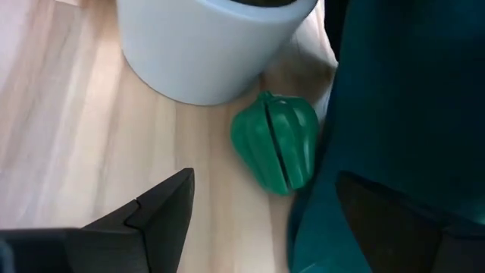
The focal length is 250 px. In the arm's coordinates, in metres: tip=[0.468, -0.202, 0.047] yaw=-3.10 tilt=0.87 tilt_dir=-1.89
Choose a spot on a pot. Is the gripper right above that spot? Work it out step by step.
Pot: at (208, 45)
Spot straight below the gripper: (229, 198)
Offset right in the image ≈ -0.033 m
Offset up in the image ≈ 0.051 m
Image right, in the arm's axes = (cos(yaw), sin(yaw)) = (cos(-3.10), sin(-3.10)) = (-0.999, -0.042)
Image up, in the arm's axes = (-sin(yaw), cos(yaw)) = (0.042, -0.999)
Move = offset right · image right + offset up · image up = -0.033 · (-0.999, -0.042) + 0.051 · (0.042, -0.999) = (0.035, -0.050) m
Target = tip + move = (0.468, -0.202) + (0.035, -0.050) = (0.503, -0.252) m
Distance to move = √(0.035² + (-0.050)²) = 0.061 m
Lined up (within 0.02 m)? 0.061 ≥ 0.02, so no
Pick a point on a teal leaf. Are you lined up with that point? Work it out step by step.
Teal leaf: at (402, 99)
Spot straight below the gripper: (229, 198)
Offset right in the image ≈ 0.040 m
Offset up in the image ≈ 0.026 m
Image right, in the arm's axes = (cos(yaw), sin(yaw)) = (cos(-3.10), sin(-3.10)) = (-0.999, -0.042)
Image up, in the arm's axes = (-sin(yaw), cos(yaw)) = (0.042, -0.999)
Move = offset right · image right + offset up · image up = 0.040 · (-0.999, -0.042) + 0.026 · (0.042, -0.999) = (-0.039, -0.028) m
Target = tip + move = (0.468, -0.202) + (-0.039, -0.028) = (0.429, -0.230) m
Distance to move = √((-0.039)² + (-0.028)²) = 0.048 m
Lined up (within 0.02 m)? 0.048 ≥ 0.02, so no
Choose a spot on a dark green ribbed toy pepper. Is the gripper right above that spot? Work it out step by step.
Dark green ribbed toy pepper: at (274, 142)
Spot straight below the gripper: (229, 198)
Offset right in the image ≈ 0.010 m
Offset up in the image ≈ 0.023 m
Image right, in the arm's axes = (cos(yaw), sin(yaw)) = (cos(-3.10), sin(-3.10)) = (-0.999, -0.042)
Image up, in the arm's axes = (-sin(yaw), cos(yaw)) = (0.042, -0.999)
Move = offset right · image right + offset up · image up = 0.010 · (-0.999, -0.042) + 0.023 · (0.042, -0.999) = (-0.009, -0.023) m
Target = tip + move = (0.468, -0.202) + (-0.009, -0.023) = (0.459, -0.225) m
Distance to move = √((-0.009)² + (-0.023)²) = 0.025 m
Lined up (within 0.02 m)? 0.025 ≥ 0.02, so no
